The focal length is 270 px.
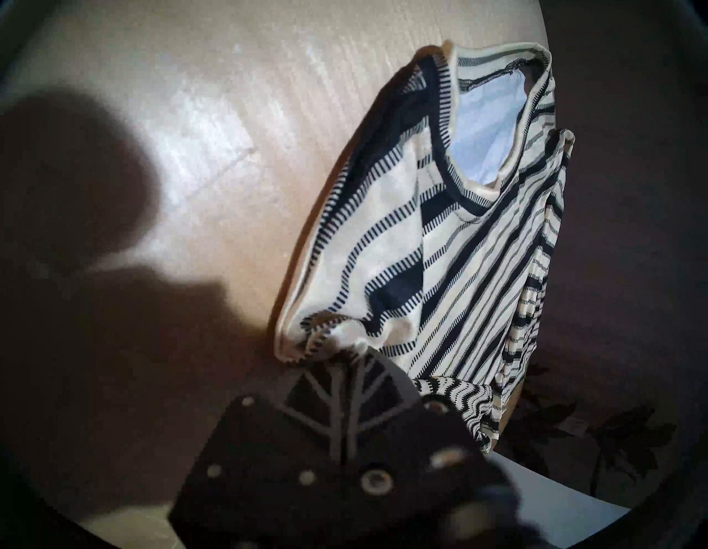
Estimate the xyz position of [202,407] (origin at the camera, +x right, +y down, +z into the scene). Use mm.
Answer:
(-48, 43, 80)

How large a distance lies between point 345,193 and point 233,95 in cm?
4.5

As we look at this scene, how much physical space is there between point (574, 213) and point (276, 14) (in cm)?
110.9

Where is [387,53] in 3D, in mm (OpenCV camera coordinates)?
(15, -89, 98)

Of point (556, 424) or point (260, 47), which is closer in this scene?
point (260, 47)

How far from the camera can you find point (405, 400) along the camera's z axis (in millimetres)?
79

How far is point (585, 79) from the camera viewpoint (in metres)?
0.570

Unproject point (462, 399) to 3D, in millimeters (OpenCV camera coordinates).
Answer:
(114, 128, 260)

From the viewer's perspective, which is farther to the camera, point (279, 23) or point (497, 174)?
point (497, 174)

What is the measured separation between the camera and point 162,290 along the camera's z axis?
6.6 cm

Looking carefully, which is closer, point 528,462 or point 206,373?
point 206,373

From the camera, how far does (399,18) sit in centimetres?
9.7

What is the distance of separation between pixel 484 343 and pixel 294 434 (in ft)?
0.872

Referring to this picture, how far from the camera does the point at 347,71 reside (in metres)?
0.088

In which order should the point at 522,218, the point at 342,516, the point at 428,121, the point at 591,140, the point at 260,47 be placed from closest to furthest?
the point at 342,516, the point at 260,47, the point at 428,121, the point at 522,218, the point at 591,140

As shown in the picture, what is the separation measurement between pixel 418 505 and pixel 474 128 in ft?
0.579

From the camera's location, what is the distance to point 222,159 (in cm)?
6.8

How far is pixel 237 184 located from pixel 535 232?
36.1 centimetres

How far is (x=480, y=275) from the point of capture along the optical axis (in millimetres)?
215

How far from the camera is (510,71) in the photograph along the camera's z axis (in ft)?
0.555

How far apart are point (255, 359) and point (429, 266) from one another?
103mm

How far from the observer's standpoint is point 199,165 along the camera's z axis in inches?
2.55

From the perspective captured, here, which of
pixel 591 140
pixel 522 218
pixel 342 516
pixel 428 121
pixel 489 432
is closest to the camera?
pixel 342 516
